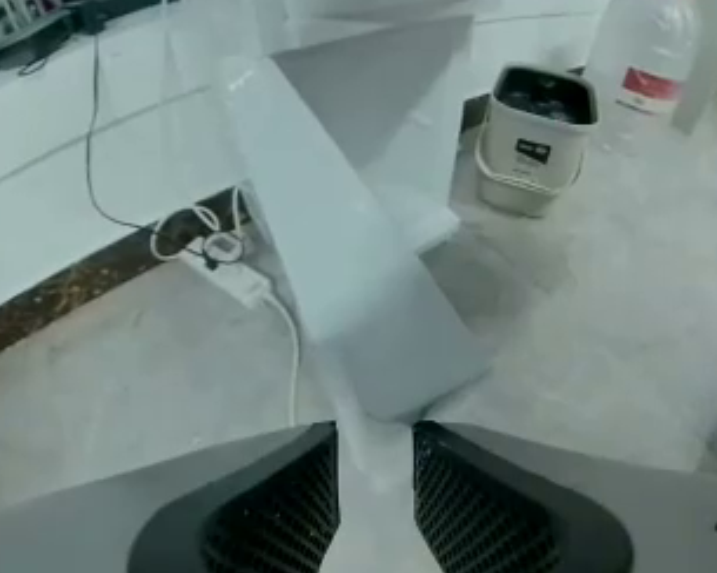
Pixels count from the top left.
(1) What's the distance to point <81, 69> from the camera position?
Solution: about 35.1 cm
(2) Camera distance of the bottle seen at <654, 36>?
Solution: about 53.6 cm
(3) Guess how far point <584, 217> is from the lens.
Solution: about 67.3 cm
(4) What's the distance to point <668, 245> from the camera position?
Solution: about 62.0 cm
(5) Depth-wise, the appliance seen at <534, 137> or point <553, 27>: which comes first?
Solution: the appliance seen at <534, 137>
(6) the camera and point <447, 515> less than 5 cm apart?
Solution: no
